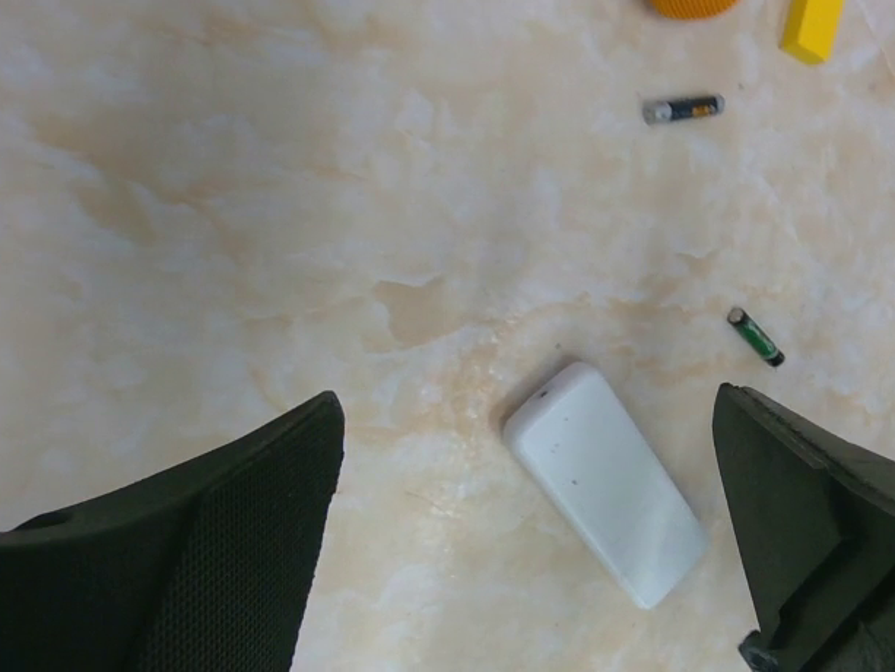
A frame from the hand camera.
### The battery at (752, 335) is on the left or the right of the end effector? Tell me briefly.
I'm going with right.

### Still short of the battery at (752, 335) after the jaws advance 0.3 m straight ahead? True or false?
false

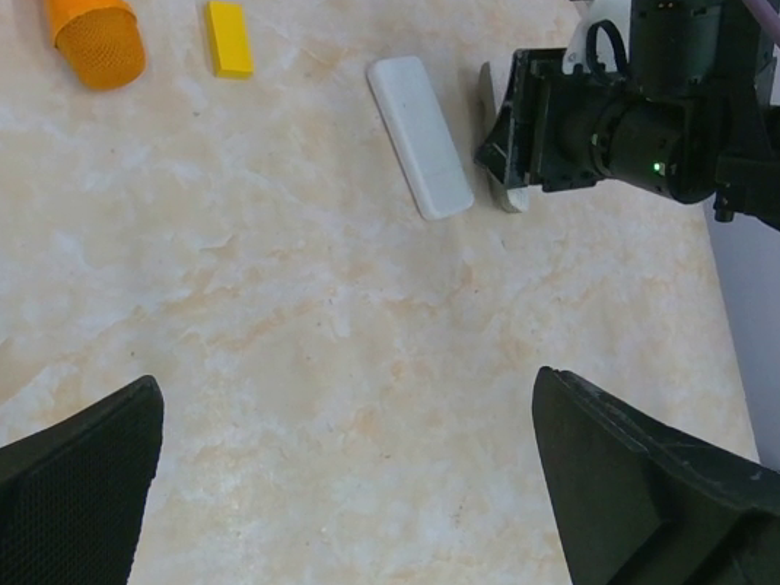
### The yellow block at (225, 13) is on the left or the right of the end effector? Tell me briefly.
I'm going with left.

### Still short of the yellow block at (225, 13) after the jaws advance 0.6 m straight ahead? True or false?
false

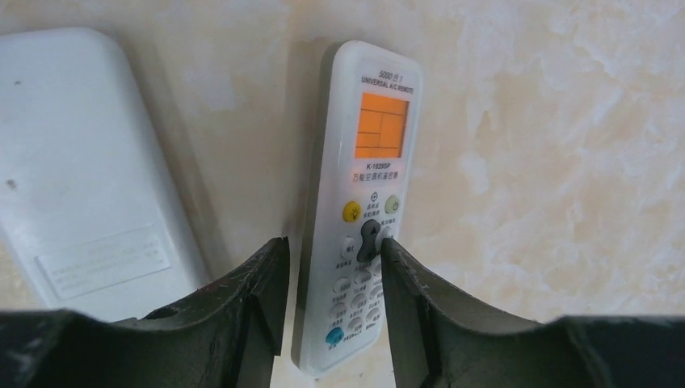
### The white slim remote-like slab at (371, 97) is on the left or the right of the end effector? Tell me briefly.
I'm going with right.

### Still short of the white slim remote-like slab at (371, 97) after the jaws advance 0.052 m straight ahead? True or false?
false

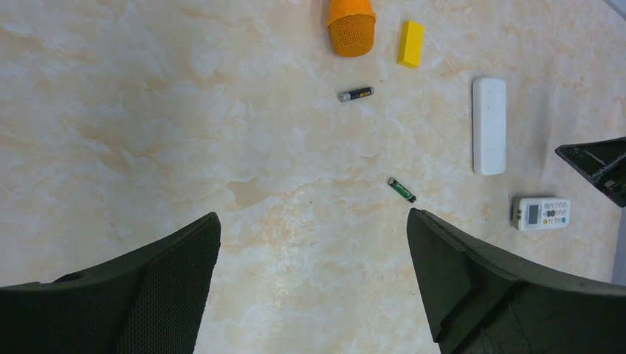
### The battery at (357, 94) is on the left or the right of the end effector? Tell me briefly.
I'm going with right.

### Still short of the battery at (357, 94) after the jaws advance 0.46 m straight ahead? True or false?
false

